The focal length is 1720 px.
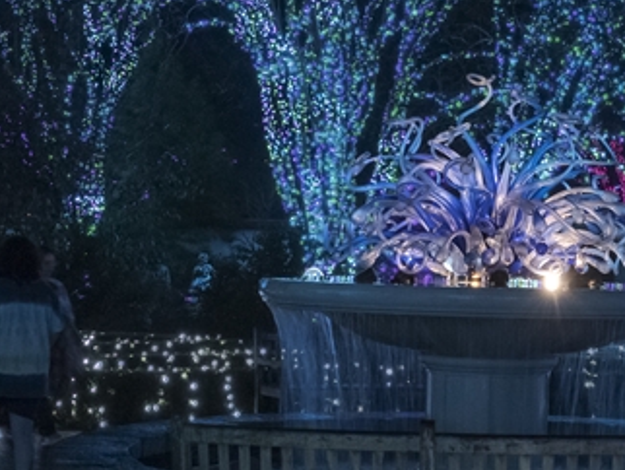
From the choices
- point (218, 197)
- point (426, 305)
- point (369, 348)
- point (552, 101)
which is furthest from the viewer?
point (218, 197)

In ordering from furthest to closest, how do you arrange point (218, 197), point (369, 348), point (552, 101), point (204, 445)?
point (218, 197)
point (552, 101)
point (369, 348)
point (204, 445)

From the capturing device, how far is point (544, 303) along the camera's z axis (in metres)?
10.3

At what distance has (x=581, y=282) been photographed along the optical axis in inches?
439

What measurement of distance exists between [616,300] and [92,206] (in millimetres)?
15029

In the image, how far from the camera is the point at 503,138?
11.6 meters

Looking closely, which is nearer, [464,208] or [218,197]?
[464,208]

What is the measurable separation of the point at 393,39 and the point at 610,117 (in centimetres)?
342

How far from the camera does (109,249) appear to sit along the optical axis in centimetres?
2368

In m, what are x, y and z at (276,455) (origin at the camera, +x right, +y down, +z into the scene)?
(-0.22, 1.36, 10.77)

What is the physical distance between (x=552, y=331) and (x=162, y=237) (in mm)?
17182

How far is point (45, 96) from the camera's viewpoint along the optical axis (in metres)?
25.4

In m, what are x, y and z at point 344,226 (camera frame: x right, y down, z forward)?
(0.41, -0.11, 21.85)

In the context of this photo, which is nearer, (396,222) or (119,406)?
(396,222)

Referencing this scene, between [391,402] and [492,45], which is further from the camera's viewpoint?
[492,45]

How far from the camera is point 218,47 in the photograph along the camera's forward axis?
1371 inches

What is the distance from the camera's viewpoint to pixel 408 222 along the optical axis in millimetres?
11487

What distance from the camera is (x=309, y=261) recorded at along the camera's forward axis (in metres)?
21.9

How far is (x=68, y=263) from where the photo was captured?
73.7 ft

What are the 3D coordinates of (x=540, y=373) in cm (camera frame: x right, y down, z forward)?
(147, 89, 1109)

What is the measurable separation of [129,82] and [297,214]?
5084 millimetres

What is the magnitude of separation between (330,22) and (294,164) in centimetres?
215

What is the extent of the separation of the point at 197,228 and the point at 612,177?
919cm
